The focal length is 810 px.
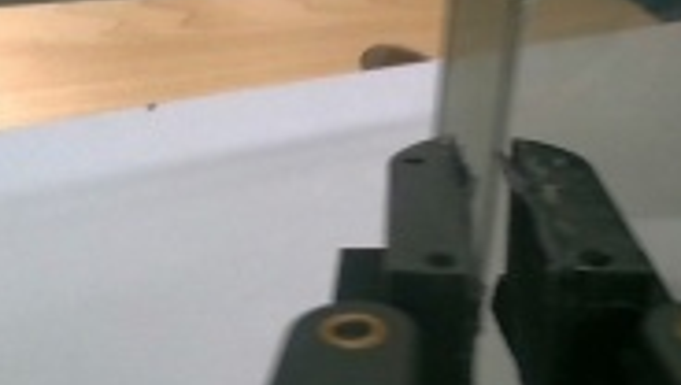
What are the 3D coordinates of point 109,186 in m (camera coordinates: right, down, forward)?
(-0.075, -0.002, 0.267)

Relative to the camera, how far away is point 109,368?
21.8 cm

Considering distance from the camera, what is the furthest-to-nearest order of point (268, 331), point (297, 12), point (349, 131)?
point (297, 12)
point (349, 131)
point (268, 331)

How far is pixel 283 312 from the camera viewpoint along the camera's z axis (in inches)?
9.72

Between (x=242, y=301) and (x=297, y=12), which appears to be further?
(x=297, y=12)

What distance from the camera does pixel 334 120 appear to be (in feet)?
1.081

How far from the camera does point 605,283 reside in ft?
0.257

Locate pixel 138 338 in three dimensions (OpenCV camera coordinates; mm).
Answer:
(-56, 41, 227)

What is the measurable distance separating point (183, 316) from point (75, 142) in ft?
0.263

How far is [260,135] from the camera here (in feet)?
1.010

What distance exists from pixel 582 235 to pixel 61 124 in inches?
9.16

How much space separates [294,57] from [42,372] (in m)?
0.222

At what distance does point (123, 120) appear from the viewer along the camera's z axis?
0.294 meters

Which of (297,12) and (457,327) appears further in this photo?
(297,12)

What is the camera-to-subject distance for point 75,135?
0.920ft

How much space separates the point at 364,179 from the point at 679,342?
0.237m

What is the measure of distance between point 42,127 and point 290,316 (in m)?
0.109

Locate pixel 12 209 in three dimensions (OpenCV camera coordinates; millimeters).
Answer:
(-98, 5, 250)

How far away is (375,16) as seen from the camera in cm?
44.6

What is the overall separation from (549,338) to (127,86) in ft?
0.953

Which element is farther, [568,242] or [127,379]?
[127,379]

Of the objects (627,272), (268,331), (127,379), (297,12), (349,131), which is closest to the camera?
(627,272)

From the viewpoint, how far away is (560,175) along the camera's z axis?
0.104 metres
